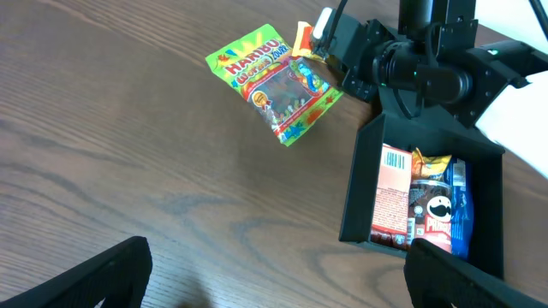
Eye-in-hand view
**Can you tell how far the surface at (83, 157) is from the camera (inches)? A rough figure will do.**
15 in

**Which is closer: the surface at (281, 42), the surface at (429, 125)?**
The surface at (429, 125)

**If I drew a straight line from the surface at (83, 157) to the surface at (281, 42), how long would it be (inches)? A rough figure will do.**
14 in

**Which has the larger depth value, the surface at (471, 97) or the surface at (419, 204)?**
The surface at (419, 204)

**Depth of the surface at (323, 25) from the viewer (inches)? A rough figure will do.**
14 in

